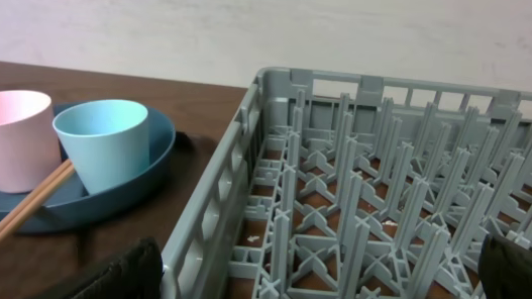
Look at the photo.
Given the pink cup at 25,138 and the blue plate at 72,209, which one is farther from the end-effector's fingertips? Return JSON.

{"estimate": "pink cup"}

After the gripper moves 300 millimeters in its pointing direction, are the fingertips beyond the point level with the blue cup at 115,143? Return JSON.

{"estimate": true}

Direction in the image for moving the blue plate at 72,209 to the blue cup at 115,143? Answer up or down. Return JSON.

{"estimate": "up"}

